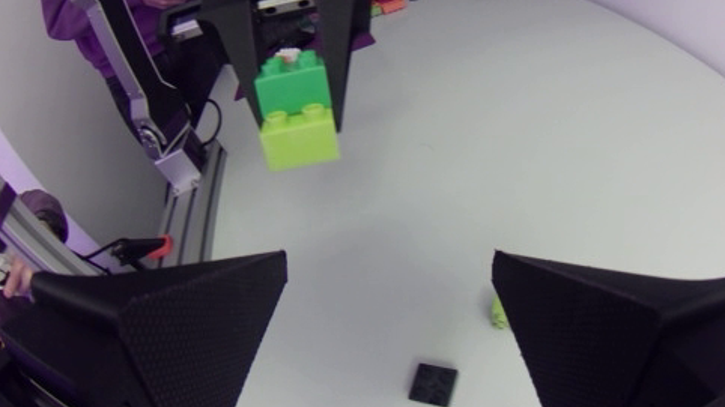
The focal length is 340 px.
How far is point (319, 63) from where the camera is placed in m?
0.145

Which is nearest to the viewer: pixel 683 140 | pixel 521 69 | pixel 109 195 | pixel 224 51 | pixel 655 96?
pixel 224 51

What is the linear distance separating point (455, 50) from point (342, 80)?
508 millimetres

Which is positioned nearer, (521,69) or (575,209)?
(575,209)

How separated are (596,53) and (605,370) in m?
0.602

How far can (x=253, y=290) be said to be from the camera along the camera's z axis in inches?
3.65

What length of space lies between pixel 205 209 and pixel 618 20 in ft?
2.804

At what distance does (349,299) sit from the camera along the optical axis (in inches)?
12.69

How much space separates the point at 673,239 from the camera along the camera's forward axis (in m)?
0.230

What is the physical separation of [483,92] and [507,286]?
0.433 meters

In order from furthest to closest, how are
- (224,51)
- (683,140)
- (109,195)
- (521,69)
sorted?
1. (109,195)
2. (521,69)
3. (683,140)
4. (224,51)

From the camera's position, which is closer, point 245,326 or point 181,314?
point 181,314

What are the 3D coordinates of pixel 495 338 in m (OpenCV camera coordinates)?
(0.106, 0.114, 0.252)

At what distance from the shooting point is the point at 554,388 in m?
0.069

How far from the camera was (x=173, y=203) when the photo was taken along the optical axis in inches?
18.20

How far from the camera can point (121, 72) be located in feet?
1.138

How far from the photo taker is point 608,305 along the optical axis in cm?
5.2

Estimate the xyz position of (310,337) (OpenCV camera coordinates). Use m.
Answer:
(-0.051, 0.128, 0.308)

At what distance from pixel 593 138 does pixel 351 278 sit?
1.069 ft

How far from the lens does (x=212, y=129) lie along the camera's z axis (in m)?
0.668

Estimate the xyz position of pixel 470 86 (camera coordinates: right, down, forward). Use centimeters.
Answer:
(16.2, -17.8, 48.1)

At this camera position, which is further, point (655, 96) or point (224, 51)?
point (655, 96)

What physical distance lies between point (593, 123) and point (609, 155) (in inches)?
2.34
